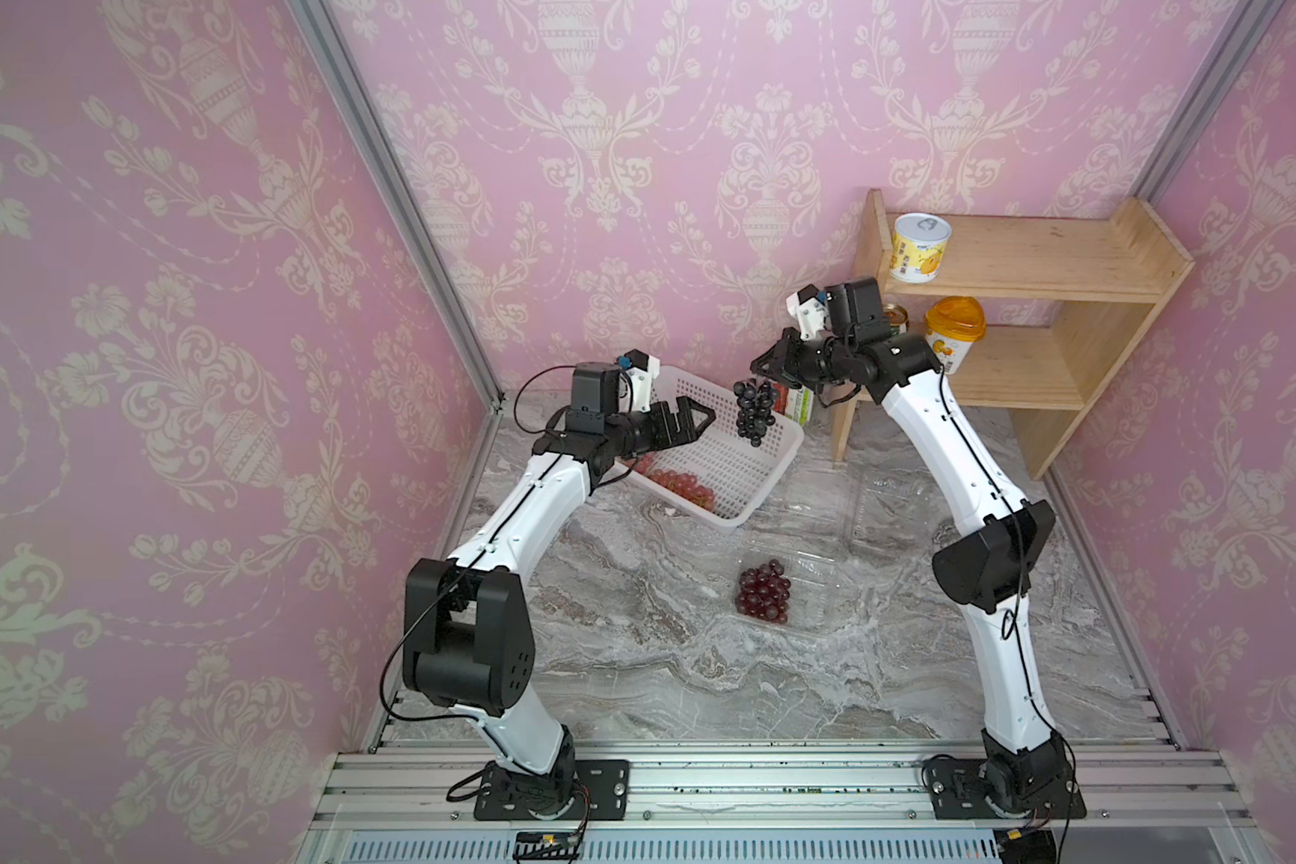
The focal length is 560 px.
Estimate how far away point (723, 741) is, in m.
0.813
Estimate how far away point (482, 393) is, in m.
1.226
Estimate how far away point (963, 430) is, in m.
0.598
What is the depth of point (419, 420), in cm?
99.5
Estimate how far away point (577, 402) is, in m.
0.680
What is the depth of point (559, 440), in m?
0.637
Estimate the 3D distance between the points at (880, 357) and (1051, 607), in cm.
59.4
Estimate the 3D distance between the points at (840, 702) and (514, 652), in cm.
53.7
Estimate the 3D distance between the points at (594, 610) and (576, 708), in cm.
15.2
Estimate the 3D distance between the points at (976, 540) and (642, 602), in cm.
57.2
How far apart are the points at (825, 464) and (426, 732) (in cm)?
79.8
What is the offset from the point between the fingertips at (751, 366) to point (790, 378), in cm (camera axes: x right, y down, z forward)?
4.9, 2.8, -8.3
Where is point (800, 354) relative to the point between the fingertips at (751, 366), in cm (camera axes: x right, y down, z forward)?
6.2, -0.4, -9.1
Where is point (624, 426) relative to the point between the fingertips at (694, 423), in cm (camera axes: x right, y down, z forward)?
-8.5, 0.9, -12.7
